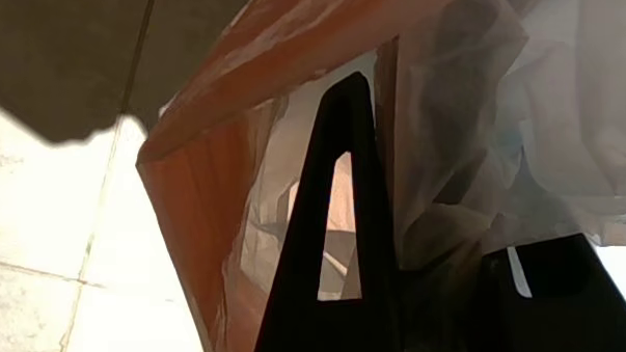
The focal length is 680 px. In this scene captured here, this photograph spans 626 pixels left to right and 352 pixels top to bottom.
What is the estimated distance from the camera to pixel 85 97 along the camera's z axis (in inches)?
14.29

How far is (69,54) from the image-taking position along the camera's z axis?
35.4 cm

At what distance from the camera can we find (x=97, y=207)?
0.389 meters

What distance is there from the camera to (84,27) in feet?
1.143

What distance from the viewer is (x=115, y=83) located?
0.361 meters

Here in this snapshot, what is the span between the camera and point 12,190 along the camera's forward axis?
0.381 m

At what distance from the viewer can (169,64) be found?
1.180 ft

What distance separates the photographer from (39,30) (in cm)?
34.8

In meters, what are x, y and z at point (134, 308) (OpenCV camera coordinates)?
(-0.106, 0.079, 0.416)

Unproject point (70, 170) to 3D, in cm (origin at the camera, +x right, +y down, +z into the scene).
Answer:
(-13.3, -0.4, 37.8)

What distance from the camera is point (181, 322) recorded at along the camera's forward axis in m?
0.424
